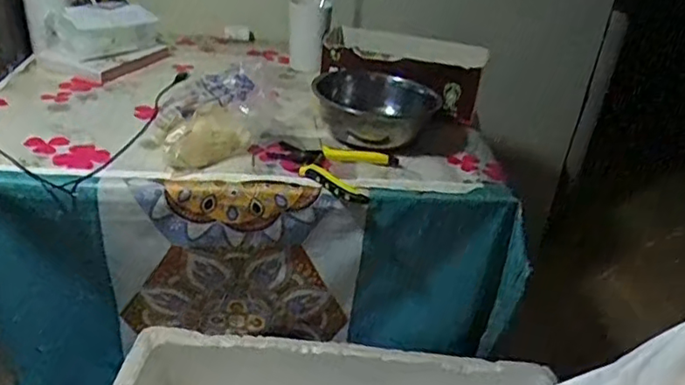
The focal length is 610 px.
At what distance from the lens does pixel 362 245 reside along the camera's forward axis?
31.28 inches

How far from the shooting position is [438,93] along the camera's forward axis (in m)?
0.913

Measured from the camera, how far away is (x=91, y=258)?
2.488 feet

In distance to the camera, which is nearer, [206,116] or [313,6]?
[206,116]

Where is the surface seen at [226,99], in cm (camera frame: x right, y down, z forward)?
(-14.7, -11.8, 77.4)

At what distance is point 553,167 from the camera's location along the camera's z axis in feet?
3.702

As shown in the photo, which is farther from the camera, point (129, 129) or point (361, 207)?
point (129, 129)

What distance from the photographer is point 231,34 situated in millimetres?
1180

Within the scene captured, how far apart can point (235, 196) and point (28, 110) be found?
1.141 feet

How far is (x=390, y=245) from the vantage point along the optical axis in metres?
0.813

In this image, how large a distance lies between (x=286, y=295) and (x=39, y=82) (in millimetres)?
493

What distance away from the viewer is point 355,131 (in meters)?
0.819

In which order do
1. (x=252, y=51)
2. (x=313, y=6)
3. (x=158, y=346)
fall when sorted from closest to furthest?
(x=158, y=346) < (x=313, y=6) < (x=252, y=51)

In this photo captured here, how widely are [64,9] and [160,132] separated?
34.7 centimetres

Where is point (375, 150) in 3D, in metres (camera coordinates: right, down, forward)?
(0.044, -0.056, 0.825)

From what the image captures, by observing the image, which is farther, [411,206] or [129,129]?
[129,129]

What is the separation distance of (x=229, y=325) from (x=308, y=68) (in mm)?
461

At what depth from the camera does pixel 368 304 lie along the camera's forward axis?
2.871ft

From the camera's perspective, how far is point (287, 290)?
823 mm

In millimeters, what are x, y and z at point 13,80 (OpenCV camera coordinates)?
(-488, -165, 904)

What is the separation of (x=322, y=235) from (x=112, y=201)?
0.837ft

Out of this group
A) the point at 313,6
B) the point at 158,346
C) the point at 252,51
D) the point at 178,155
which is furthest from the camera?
the point at 252,51

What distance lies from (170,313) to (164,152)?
244mm
